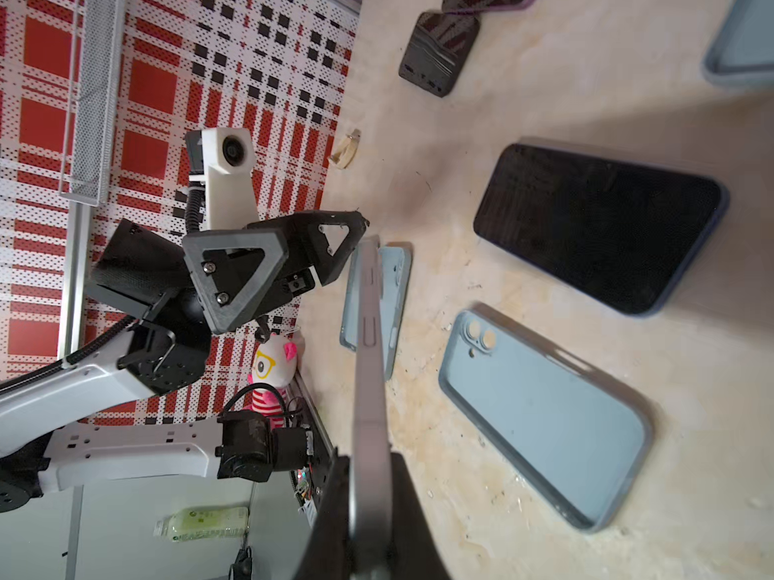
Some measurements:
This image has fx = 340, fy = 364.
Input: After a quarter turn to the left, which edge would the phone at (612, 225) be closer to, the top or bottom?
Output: Top.
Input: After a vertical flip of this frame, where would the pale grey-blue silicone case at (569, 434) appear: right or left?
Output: Right.
